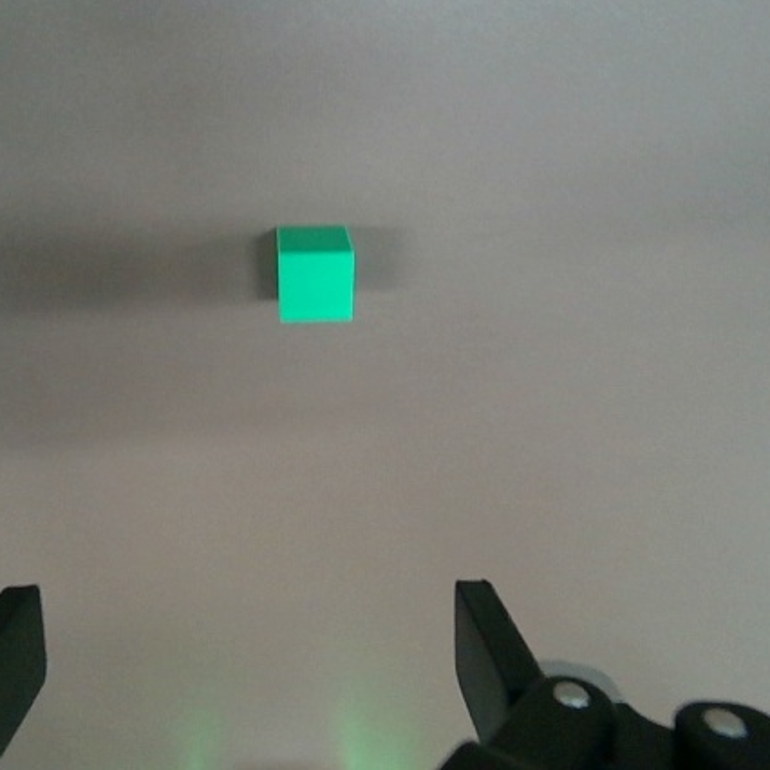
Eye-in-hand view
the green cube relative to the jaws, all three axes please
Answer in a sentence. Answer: Measured from the fingertips in the gripper frame, the green cube lies 21 millimeters right, 80 millimeters up and 166 millimeters forward.
